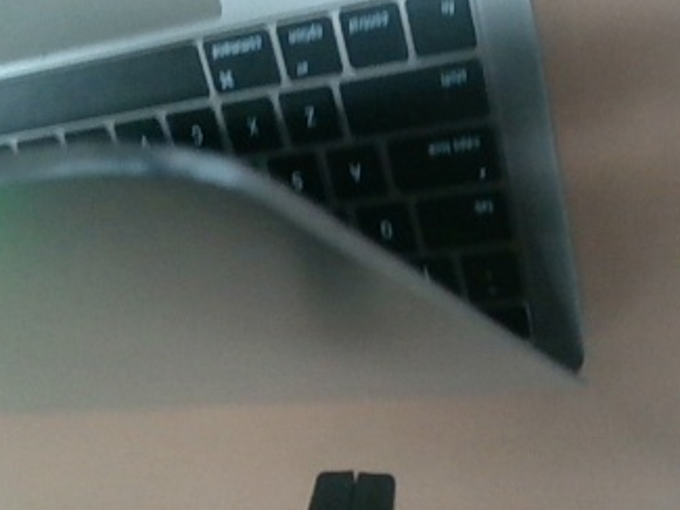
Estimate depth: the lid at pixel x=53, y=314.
24 cm
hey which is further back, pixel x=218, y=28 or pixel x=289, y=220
Pixel x=218, y=28
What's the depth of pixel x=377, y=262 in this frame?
20 cm
